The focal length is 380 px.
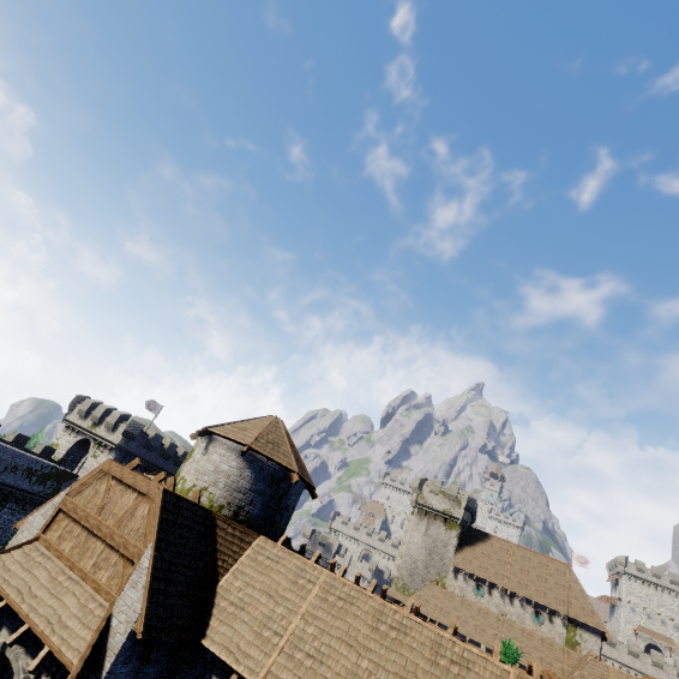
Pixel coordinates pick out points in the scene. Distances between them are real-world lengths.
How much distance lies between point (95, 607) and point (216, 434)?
714cm

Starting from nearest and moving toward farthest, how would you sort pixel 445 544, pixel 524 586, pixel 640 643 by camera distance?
1. pixel 524 586
2. pixel 445 544
3. pixel 640 643

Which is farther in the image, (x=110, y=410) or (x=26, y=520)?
(x=110, y=410)

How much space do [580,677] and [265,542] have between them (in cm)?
3811

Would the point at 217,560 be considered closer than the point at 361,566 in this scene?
Yes

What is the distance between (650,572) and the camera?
7762 centimetres

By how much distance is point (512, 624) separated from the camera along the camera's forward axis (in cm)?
4094

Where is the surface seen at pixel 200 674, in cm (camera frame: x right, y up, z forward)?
(-421, -1021, 1139)

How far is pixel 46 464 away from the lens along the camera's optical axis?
109 ft

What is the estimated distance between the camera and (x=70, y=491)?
13056mm

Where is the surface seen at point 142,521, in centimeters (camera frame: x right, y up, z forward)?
(-618, -574, 1168)

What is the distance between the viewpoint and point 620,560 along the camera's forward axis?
79.7 meters

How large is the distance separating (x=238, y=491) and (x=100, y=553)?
16.7 ft

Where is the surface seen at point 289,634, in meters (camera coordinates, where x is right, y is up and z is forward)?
(-1.55, -9.04, 11.60)

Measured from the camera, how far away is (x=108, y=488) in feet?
41.7

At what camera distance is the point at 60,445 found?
129 feet

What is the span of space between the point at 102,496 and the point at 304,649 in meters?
8.07

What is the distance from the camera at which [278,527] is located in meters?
16.2

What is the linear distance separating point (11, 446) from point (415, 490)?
148ft

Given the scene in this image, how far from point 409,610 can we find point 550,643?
3940 cm

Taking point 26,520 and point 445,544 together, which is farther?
point 445,544

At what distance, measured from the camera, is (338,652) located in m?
11.2

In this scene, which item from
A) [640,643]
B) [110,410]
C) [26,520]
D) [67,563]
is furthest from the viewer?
[640,643]
